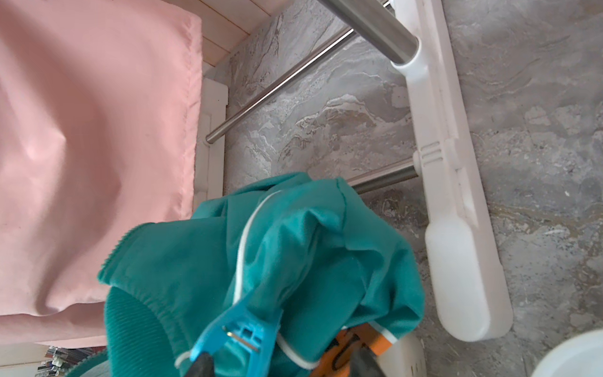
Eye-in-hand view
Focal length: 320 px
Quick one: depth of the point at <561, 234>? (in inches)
That's 8.4 inches.
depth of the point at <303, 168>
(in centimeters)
About 40.4 centimeters from the camera.
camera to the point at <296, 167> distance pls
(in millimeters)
That's 412 millimeters.
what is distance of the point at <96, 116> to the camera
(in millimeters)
343 millimeters or so.
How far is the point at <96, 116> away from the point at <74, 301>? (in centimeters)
roughly 20.1 centimeters
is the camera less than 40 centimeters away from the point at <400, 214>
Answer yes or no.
Yes.
